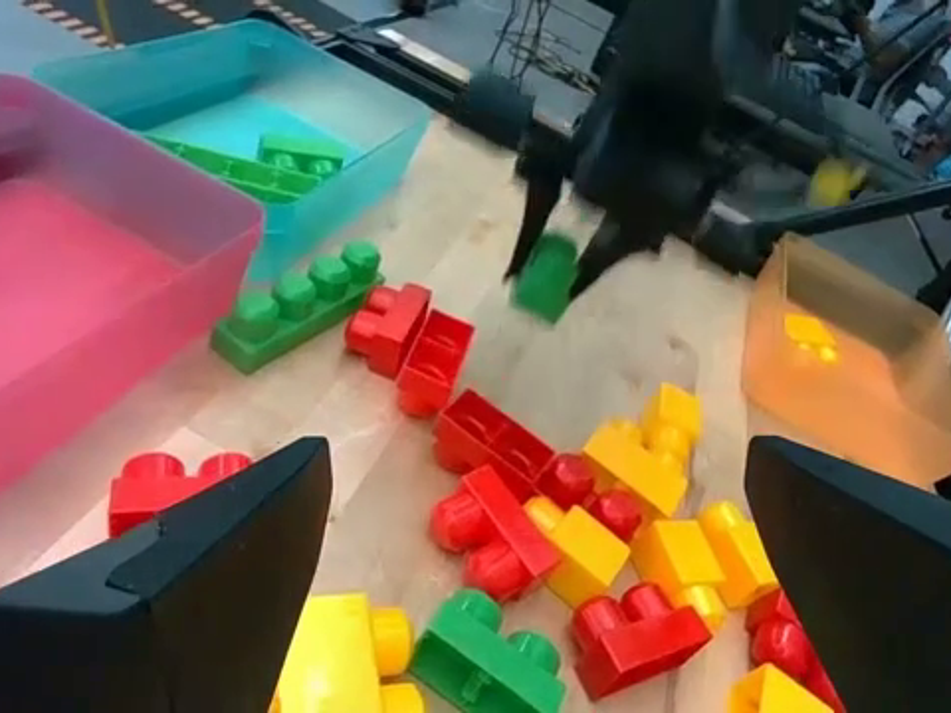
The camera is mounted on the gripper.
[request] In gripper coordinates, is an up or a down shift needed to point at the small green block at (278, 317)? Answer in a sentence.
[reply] The gripper should go down.
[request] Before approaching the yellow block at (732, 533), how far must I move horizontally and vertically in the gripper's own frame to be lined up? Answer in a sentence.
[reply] It's 0.141 m right and 0.168 m down in the gripper's frame.
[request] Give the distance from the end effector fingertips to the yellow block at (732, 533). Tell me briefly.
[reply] approx 0.314 m
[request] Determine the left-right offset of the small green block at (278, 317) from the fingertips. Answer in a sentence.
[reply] I'd say 0.127 m left.
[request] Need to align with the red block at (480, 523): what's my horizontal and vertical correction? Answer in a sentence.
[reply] Jog 0.008 m left and 0.134 m down.
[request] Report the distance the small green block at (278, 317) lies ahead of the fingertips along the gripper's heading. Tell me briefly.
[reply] The small green block at (278, 317): 0.268 m.
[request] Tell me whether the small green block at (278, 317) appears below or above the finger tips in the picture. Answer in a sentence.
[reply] The small green block at (278, 317) appears above the finger tips in the picture.
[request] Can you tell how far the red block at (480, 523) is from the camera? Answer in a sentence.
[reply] It's 0.329 m away.
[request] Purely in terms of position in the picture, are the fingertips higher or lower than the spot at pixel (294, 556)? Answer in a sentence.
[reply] The fingertips are higher in the picture.
